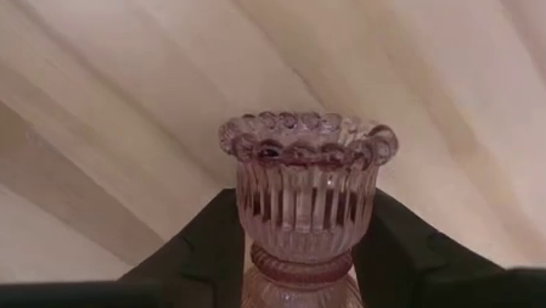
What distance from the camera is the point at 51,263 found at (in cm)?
12.2

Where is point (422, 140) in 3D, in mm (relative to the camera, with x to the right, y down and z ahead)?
(43, -4, 116)

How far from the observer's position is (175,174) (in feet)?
0.373

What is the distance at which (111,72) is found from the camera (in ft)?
0.328

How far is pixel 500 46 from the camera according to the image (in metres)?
0.106

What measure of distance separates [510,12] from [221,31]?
74 millimetres

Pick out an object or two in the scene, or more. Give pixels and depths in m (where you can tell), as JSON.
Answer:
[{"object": "narrow waist", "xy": [298, 269], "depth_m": 0.086}, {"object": "pinkish-brown ribbed glass holder", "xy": [304, 216]}]

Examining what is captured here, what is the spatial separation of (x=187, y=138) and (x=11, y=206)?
5.7 cm

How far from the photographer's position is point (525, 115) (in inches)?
4.51

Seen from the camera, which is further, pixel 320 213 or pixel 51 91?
pixel 51 91

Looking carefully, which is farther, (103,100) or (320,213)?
(103,100)

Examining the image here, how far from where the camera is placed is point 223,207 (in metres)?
0.087

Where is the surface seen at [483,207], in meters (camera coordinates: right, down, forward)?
(0.065, 0.017, 0.127)

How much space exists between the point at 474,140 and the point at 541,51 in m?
0.029

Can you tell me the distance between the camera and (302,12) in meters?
0.098

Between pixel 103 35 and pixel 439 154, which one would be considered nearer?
pixel 103 35

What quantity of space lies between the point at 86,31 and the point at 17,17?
0.056ft

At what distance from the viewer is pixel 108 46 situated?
3.83 inches
